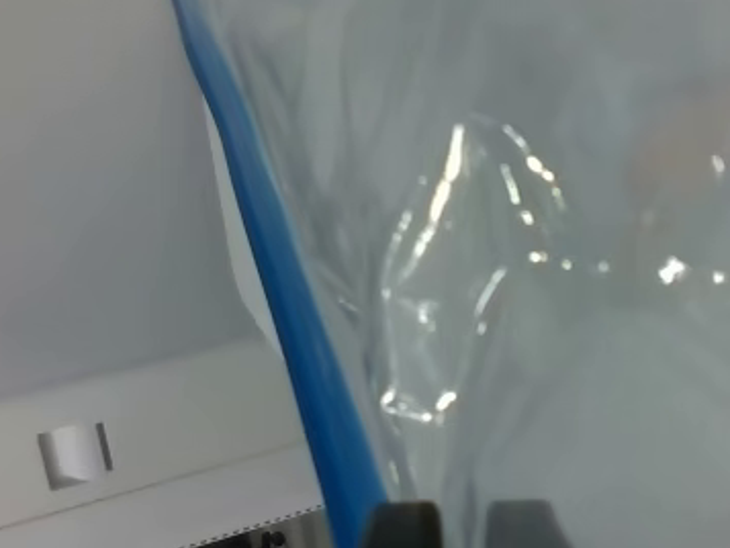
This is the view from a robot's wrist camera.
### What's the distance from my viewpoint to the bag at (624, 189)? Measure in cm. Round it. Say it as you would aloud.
thirty centimetres

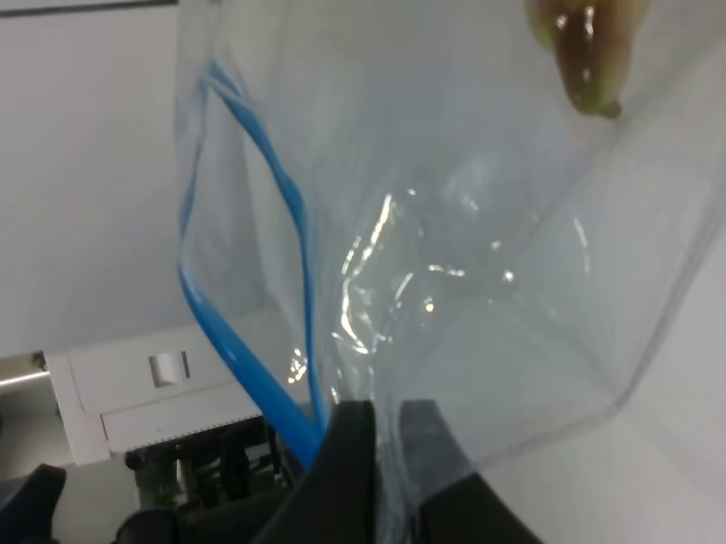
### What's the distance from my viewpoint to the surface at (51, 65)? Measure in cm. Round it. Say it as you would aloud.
sixty-five centimetres

